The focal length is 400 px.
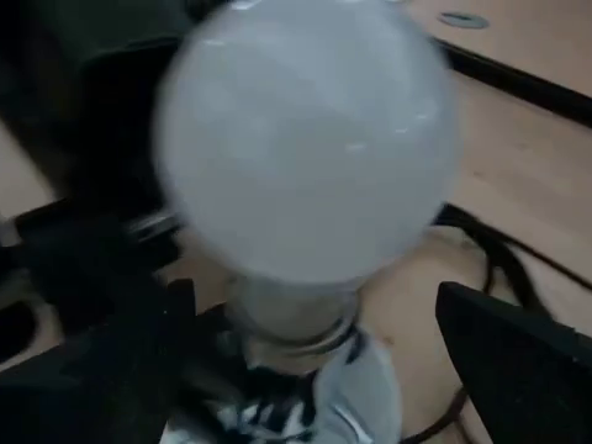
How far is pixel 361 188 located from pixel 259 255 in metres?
0.025

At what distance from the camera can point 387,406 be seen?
0.587 ft

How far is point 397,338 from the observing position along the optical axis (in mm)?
206

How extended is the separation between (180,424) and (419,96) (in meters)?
0.138

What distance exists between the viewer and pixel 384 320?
21.3 cm

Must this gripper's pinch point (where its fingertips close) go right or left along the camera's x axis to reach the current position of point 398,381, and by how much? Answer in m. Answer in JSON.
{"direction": "right", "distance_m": 0.042}

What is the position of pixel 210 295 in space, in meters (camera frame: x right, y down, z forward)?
(-0.047, 0.040, 0.215)

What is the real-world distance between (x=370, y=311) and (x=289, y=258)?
147 mm

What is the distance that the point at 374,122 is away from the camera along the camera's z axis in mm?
77

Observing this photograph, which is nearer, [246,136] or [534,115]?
[246,136]

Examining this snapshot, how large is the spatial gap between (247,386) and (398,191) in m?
0.089

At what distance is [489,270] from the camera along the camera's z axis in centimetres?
24.5

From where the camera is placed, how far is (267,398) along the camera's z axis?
0.457 ft

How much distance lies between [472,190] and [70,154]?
26.6 cm

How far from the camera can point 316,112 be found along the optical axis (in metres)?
0.077

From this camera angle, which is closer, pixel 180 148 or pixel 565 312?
pixel 180 148

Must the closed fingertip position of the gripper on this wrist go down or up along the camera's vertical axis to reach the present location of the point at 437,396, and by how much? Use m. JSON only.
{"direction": "down", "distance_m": 0.061}

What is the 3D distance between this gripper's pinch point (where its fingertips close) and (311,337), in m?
0.014

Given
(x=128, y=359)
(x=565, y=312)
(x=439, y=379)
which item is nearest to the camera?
(x=128, y=359)

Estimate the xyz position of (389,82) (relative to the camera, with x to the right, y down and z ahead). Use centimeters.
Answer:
(1.8, -2.7, 7.9)

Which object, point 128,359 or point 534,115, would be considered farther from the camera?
point 534,115

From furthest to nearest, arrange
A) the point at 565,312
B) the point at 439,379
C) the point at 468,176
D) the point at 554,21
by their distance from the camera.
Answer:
1. the point at 554,21
2. the point at 468,176
3. the point at 565,312
4. the point at 439,379

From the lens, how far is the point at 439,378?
0.192m

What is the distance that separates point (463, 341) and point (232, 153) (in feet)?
0.225

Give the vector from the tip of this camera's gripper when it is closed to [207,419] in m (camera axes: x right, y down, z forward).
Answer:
(-0.038, 0.053, 0.035)

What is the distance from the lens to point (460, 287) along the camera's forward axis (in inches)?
3.97

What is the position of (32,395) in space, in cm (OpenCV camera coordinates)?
(-3.2, 2.1, 4.7)
